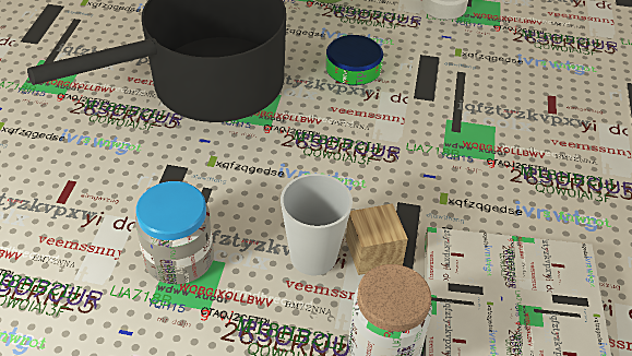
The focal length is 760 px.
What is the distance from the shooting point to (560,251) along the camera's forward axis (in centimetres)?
90.4

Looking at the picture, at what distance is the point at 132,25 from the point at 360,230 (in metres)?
0.573

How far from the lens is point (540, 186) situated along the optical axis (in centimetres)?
100.4

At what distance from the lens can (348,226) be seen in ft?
2.969

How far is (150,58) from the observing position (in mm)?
1049

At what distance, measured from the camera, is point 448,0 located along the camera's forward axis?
4.014 feet

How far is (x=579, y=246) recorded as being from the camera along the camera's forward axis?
35.86 inches

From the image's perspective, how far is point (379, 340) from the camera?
753 mm

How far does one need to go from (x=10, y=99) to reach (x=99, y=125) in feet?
0.483

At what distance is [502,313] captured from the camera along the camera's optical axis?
0.843 m

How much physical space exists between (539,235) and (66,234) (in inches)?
22.94

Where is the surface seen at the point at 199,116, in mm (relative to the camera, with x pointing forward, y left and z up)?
(1060, 164, 86)

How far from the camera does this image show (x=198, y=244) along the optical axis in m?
0.839

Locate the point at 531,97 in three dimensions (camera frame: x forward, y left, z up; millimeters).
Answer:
(1122, -314, 117)

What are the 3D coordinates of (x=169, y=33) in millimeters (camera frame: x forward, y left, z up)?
(1139, 220, 218)
